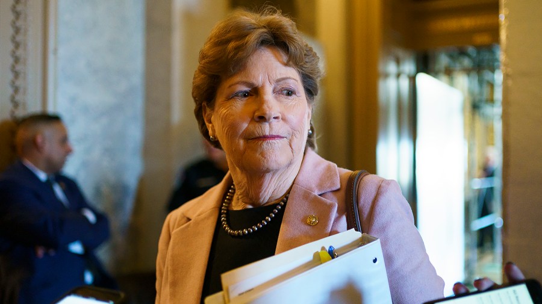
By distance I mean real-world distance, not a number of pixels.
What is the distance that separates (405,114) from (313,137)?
3.29 metres

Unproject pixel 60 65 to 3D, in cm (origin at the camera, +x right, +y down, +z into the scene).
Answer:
(-167, -69, 385)

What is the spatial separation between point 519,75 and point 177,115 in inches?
124

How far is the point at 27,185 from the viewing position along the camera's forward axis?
3.09 meters

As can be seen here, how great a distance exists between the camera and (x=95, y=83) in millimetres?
4250

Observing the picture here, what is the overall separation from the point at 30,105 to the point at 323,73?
2706 mm

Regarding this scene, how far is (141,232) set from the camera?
15.5 ft

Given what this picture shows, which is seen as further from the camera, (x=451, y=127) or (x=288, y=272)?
(x=451, y=127)

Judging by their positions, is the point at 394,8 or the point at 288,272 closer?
the point at 288,272

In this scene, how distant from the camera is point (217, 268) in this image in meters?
1.47

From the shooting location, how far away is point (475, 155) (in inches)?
439

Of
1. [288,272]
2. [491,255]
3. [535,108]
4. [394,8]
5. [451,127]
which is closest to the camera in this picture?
[288,272]

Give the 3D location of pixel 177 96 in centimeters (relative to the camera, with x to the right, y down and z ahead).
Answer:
(-88, -53, 456)

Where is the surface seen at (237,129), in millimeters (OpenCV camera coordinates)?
(-98, -65, 1414)

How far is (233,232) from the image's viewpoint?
1.51m

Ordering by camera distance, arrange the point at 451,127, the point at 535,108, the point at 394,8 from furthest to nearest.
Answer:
the point at 451,127 > the point at 394,8 > the point at 535,108

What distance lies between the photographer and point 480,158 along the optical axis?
11.9m

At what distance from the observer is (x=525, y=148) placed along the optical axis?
6.93 feet

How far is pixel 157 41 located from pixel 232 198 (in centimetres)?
335

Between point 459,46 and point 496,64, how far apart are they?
223 cm

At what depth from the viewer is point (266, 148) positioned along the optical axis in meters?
1.38

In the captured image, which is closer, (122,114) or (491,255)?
(122,114)

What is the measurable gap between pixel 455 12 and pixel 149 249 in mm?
3720
